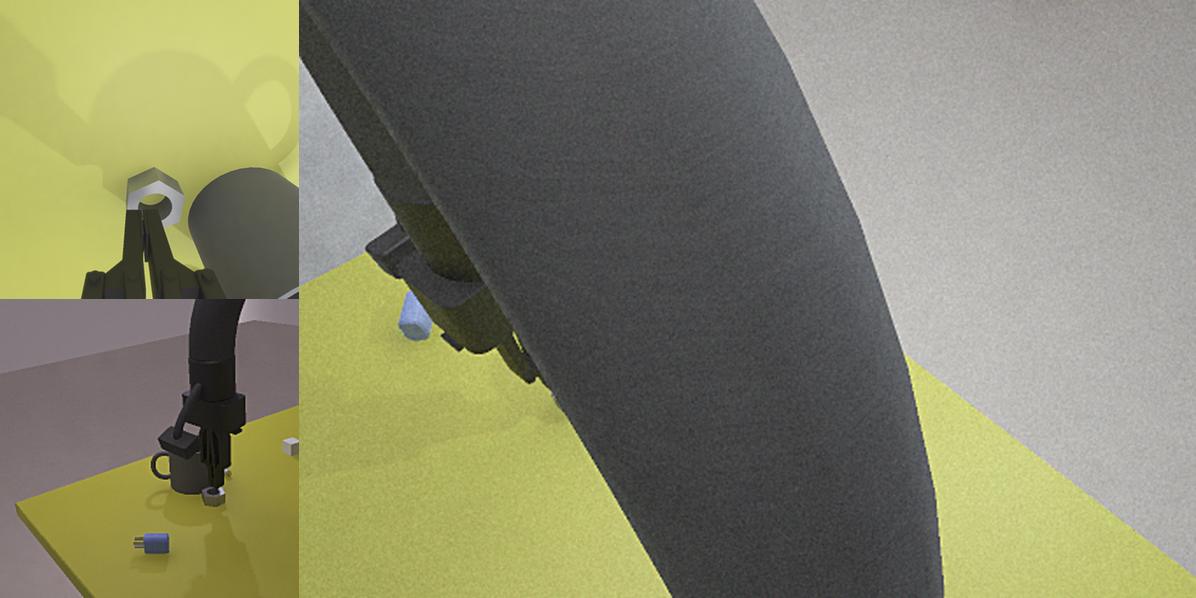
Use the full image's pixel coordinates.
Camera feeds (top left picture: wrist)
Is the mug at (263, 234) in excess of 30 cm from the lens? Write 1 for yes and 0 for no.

0

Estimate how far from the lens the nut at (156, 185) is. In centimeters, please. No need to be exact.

15 cm

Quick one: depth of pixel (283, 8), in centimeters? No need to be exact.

14 cm

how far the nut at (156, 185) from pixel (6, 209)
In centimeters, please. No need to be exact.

12 cm

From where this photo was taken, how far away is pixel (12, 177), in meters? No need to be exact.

0.15 m

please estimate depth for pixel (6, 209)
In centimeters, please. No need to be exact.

16 cm

